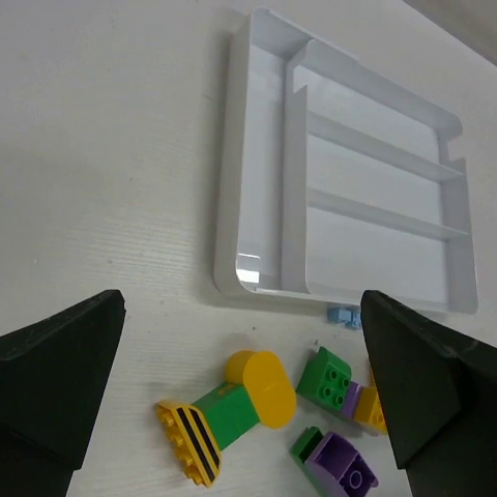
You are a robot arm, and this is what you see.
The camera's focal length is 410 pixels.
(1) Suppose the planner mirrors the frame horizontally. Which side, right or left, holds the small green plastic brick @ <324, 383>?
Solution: Left.
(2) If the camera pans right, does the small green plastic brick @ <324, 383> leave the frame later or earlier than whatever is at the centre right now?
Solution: Later.
